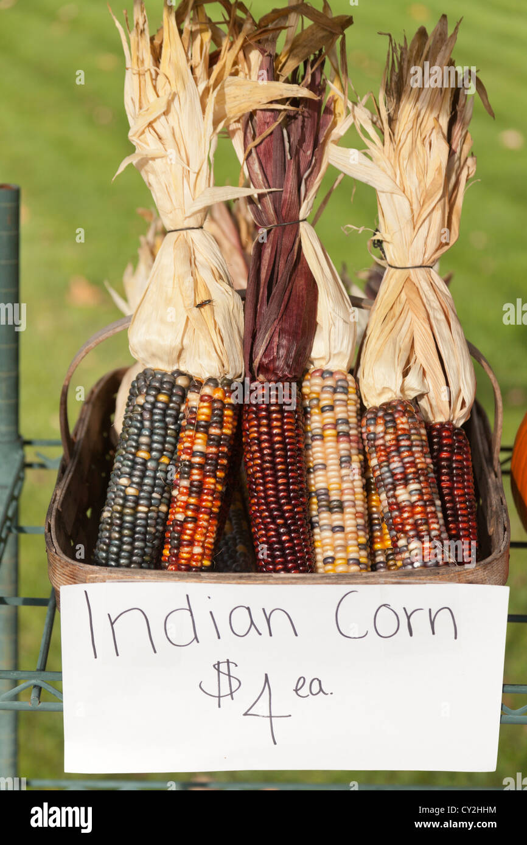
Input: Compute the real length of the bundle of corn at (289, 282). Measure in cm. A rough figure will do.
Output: The physical length of the bundle of corn at (289, 282) comes to roughly 37 centimeters.
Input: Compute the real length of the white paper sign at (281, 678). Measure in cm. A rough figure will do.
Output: The physical length of the white paper sign at (281, 678) comes to roughly 26 centimeters.
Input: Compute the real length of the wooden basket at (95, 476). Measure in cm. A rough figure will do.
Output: The physical length of the wooden basket at (95, 476) comes to roughly 31 centimeters.
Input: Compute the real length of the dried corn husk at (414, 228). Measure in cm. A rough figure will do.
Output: The physical length of the dried corn husk at (414, 228) comes to roughly 26 centimeters.
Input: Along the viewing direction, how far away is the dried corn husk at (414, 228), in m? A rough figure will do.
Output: The dried corn husk at (414, 228) is at a depth of 0.74 meters.
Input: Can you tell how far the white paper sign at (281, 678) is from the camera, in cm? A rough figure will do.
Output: The z-distance from the camera to the white paper sign at (281, 678) is 67 centimeters.
